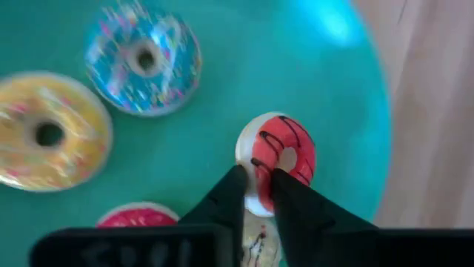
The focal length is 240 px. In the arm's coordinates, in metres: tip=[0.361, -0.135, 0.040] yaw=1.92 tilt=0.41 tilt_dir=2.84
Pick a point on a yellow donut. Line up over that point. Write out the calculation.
Yellow donut: at (45, 133)
Going straight down, the gripper lands at: (261, 177)
Offset right in the image: about -0.098 m
Offset up in the image: about 0.021 m
Image right, in the arm's axes = (cos(yaw), sin(yaw)) = (cos(1.92), sin(1.92)) = (-0.342, 0.940)
Image up, in the arm's axes = (-sin(yaw), cos(yaw)) = (-0.940, -0.342)
Move = offset right * image right + offset up * image up = -0.098 * (-0.342, 0.940) + 0.021 * (-0.940, -0.342) = (0.014, -0.099) m
Target = tip + move = (0.361, -0.135) + (0.014, -0.099) = (0.375, -0.234) m
Distance to move = sqrt(0.014^2 + (-0.099)^2) = 0.100 m
Already lined up (within 0.02 m)? 0.100 >= 0.02, so no
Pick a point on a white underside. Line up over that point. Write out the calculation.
White underside: at (246, 145)
Going straight down, the gripper lands at: (261, 177)
Offset right in the image: about -0.007 m
Offset up in the image: about 0.015 m
Image right, in the arm's axes = (cos(yaw), sin(yaw)) = (cos(1.92), sin(1.92)) = (-0.342, 0.940)
Image up, in the arm's axes = (-sin(yaw), cos(yaw)) = (-0.940, -0.342)
Move = offset right * image right + offset up * image up = -0.007 * (-0.342, 0.940) + 0.015 * (-0.940, -0.342) = (-0.012, -0.012) m
Target = tip + move = (0.361, -0.135) + (-0.012, -0.012) = (0.349, -0.147) m
Distance to move = sqrt((-0.012)^2 + (-0.012)^2) = 0.017 m
Already lined up (within 0.02 m)? 0.017 < 0.02, so yes
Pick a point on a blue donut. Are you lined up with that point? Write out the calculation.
Blue donut: at (143, 57)
Going straight down, the gripper lands at: (261, 177)
Offset right in the image: about -0.054 m
Offset up in the image: about 0.060 m
Image right, in the arm's axes = (cos(yaw), sin(yaw)) = (cos(1.92), sin(1.92)) = (-0.342, 0.940)
Image up, in the arm's axes = (-sin(yaw), cos(yaw)) = (-0.940, -0.342)
Move = offset right * image right + offset up * image up = -0.054 * (-0.342, 0.940) + 0.060 * (-0.940, -0.342) = (-0.038, -0.071) m
Target = tip + move = (0.361, -0.135) + (-0.038, -0.071) = (0.323, -0.206) m
Distance to move = sqrt((-0.038)^2 + (-0.071)^2) = 0.081 m
Lined up (within 0.02 m)? 0.081 >= 0.02, so no
